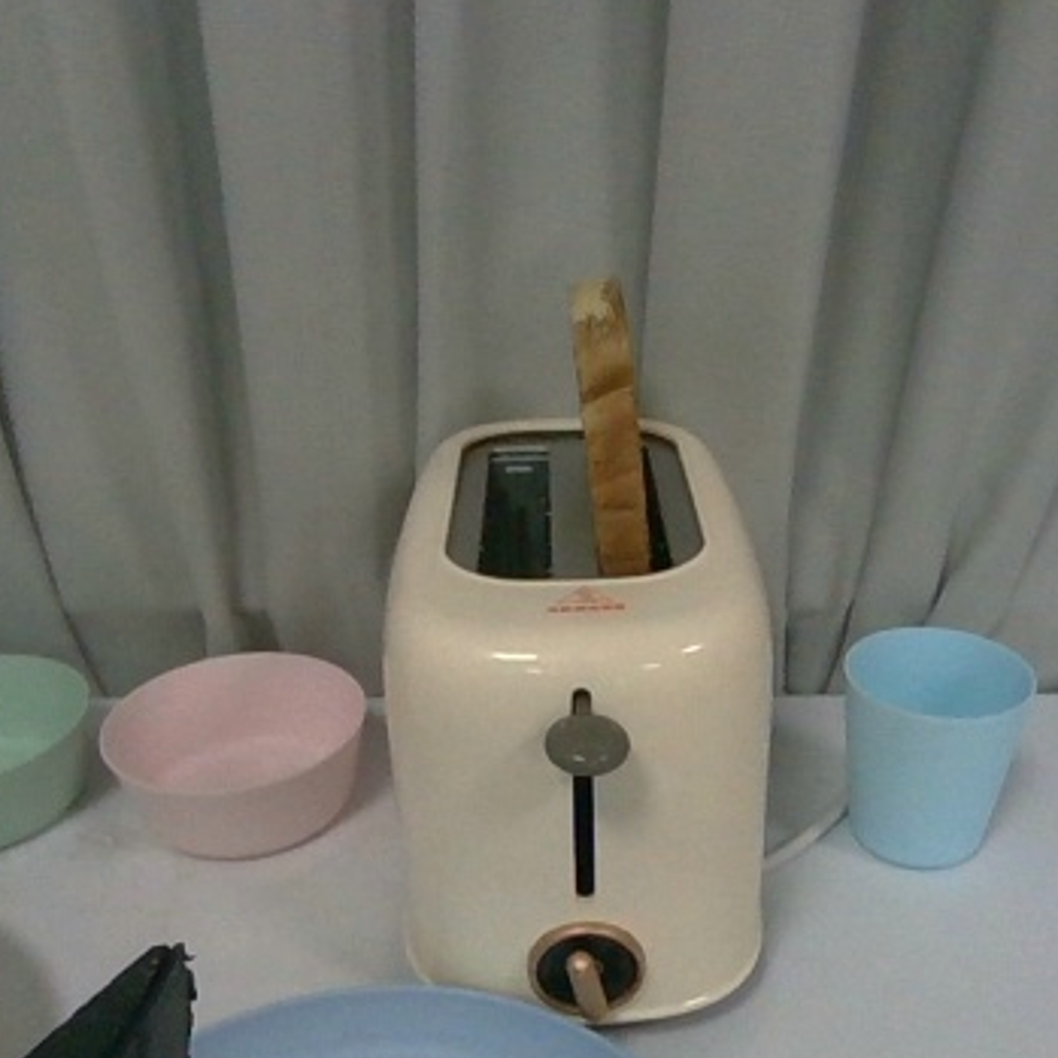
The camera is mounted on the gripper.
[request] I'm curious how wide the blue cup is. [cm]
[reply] 6.4
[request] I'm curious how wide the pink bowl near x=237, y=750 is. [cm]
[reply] 11.1
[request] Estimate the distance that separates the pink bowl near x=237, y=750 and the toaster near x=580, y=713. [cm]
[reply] 28.3
